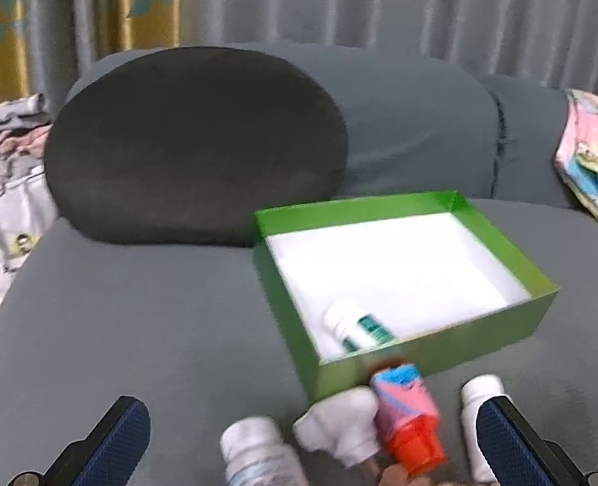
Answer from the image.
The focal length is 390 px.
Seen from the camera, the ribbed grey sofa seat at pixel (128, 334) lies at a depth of 35.3 centimetres.
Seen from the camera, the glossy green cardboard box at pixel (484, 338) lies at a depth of 33.1 centimetres.
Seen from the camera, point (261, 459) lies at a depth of 22.1 centimetres.
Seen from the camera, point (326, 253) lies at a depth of 44.9 centimetres.
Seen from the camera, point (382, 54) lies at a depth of 66.9 centimetres.
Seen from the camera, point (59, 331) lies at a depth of 34.4 centimetres.
